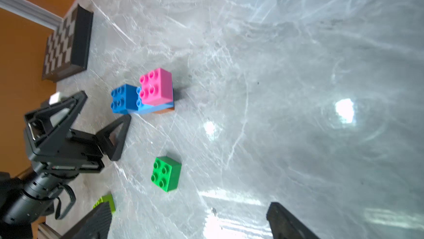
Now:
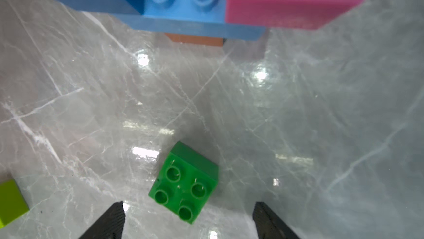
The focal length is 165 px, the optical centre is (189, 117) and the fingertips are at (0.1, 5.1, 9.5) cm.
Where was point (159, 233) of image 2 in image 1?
[164, 212]
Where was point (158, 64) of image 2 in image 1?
[156, 124]
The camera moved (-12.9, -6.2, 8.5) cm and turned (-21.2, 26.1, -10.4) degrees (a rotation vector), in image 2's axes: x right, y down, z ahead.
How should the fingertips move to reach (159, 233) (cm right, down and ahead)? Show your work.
Same point in image 1: (164, 212)
Lens distortion: small
Without the rotation = (164, 212) rotated by (21.2, -26.1, 10.4) degrees = (71, 139)
Parallax in y = 139 - 233 = -94 px
Pixels from centre = 139 - 117 = 22 px
Depth = (focal length · move down - pixels from centre · move ahead) / parallax = (165 · (-6.2) - 22 · 8.5) / (-94) = (-1023 - 187) / (-94) = -1210 / (-94) = 12.9 cm
Right of the camera ≈ -2.3 cm
Down from the camera ≈ 8.5 cm
From the fingertips = (right, down, depth) - fingertips = (-2.3, 8.5, 12.9) - (0.1, 5.1, 9.5) = (-2.4, 3.4, 3.4) cm
Between the fingers? no
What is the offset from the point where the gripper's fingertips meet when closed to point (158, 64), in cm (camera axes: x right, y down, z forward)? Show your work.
Same point in image 1: (156, 124)
Lens distortion: small
Without the rotation = (156, 124) rotated by (21.2, -26.1, 10.4) degrees = (62, 37)
Parallax in x = 62 - 158 = -96 px
Pixels from centre = 62 - 189 = -127 px
Depth = (focal length · move right - pixels from centre · move ahead) / parallax = (165 · (-12.9) - (-127) · 8.5) / (-96) = (-2128.5 - (-1079.5)) / (-96) = -1049 / (-96) = 10.9 cm
Right of the camera ≈ -2.1 cm
Down from the camera ≈ -3.2 cm
From the fingertips = (right, down, depth) - fingertips = (-2.1, -3.2, 10.9) - (0.1, 5.1, 9.5) = (-2.2, -8.3, 1.4) cm
Between the fingers? no
